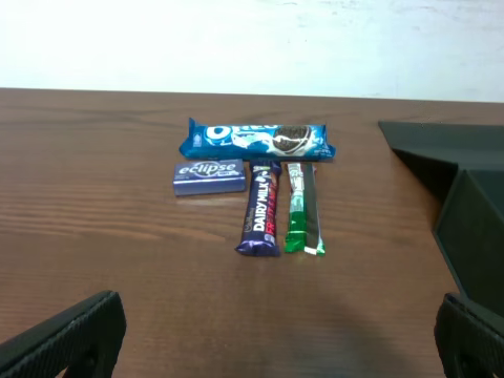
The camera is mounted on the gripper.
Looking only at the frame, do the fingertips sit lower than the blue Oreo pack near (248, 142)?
yes

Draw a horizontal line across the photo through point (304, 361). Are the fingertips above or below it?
above

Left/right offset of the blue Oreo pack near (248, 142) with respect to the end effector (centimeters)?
left: 3.6 centimeters

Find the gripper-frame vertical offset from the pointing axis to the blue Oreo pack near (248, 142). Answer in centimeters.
down: 5.7 centimeters

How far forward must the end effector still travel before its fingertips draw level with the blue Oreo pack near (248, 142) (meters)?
0.323 meters

